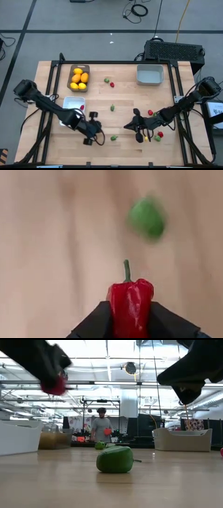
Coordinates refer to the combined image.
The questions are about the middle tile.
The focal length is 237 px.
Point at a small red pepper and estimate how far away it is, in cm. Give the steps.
Location: (131, 320)
Edges: (112, 313), (149, 314)
Size in pixels = sqrt((149 - 112)**2 + (314 - 313)**2) = 37 px
Actual size ~ 1.5 cm
Depth = focal length * actual size / size in pixels = 237 * 1.5 / 37 = 9.6 cm
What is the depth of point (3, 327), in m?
0.205
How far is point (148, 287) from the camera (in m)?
0.101
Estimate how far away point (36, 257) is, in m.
0.218
